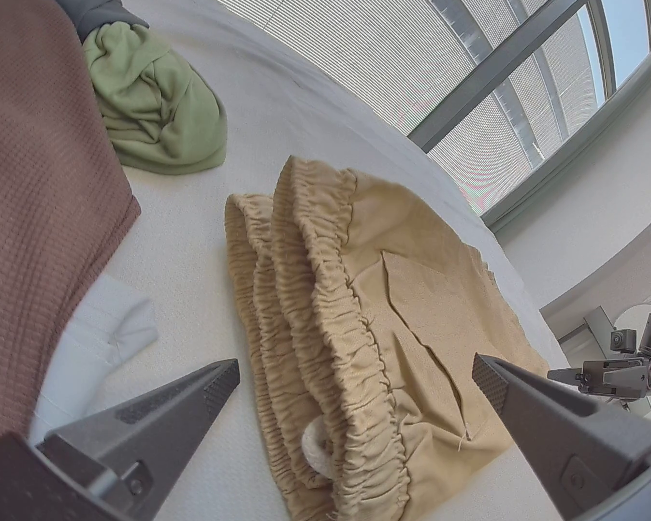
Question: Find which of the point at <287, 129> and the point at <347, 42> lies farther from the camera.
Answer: The point at <347, 42>

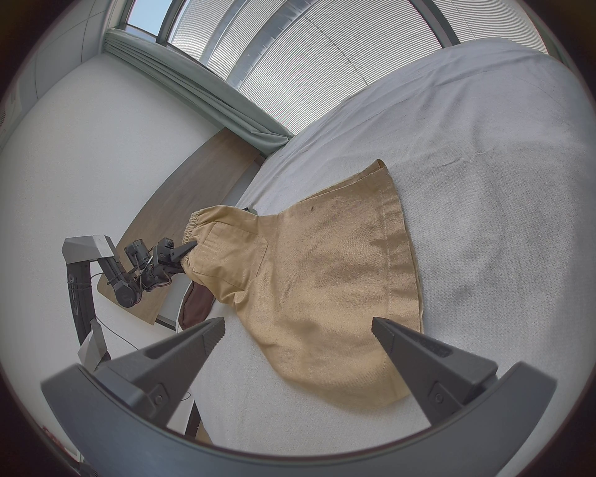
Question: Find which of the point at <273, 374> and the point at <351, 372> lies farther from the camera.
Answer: The point at <273, 374>

